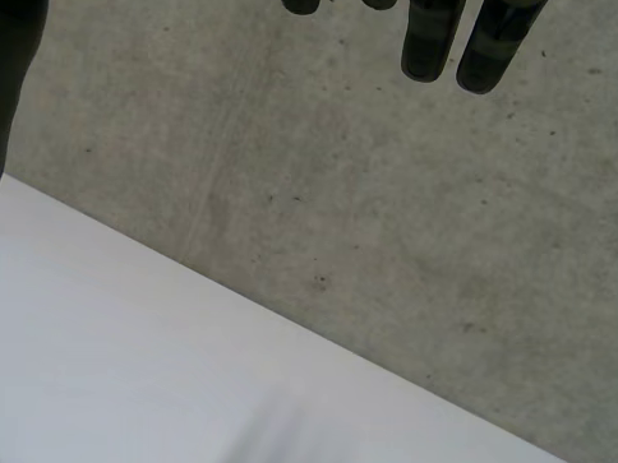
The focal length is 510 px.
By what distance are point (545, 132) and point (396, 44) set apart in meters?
0.21

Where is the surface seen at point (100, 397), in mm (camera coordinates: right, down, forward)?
(-182, 145, 425)

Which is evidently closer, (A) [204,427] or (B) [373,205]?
(A) [204,427]

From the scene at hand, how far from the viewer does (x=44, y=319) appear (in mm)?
493

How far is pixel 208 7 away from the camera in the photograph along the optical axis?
2.254ft

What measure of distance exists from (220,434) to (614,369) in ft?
1.62

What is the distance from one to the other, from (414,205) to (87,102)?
520mm

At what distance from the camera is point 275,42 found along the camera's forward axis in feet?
2.21

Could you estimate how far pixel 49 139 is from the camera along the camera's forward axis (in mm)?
789

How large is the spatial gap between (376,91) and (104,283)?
424 mm

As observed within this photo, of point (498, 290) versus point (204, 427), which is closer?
point (204, 427)

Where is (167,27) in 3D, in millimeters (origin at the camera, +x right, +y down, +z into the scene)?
(-203, -295, 707)

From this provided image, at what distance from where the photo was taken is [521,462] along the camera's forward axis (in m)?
0.63

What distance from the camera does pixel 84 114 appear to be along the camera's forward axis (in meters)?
0.77

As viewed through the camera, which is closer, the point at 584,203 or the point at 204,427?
the point at 204,427

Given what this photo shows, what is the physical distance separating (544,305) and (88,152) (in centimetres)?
69.0

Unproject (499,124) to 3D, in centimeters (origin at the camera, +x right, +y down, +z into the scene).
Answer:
(22.9, -13.0, 62.7)

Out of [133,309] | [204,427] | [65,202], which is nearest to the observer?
[204,427]

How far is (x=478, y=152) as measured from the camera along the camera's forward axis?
2.094 feet

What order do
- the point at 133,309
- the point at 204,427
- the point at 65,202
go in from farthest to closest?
the point at 65,202
the point at 133,309
the point at 204,427

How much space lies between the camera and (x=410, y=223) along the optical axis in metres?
0.67

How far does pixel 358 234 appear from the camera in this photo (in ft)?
2.27

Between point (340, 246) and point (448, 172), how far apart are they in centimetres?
17.1
